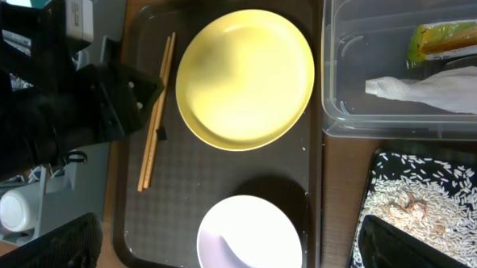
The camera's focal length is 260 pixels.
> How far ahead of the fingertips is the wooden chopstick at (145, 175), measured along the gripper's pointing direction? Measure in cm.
26.2cm
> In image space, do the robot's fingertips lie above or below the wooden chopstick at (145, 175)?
below
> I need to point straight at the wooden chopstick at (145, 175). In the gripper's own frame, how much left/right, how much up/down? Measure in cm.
12.3cm to the left / 13.7cm down
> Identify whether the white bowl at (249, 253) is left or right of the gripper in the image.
right
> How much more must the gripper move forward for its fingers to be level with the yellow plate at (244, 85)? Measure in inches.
11.0in
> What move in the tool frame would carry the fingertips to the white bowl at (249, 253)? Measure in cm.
2.7cm to the right / 18.8cm down / 16.5cm forward
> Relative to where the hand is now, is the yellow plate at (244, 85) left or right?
right
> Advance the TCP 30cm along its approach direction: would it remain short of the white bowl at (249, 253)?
nope
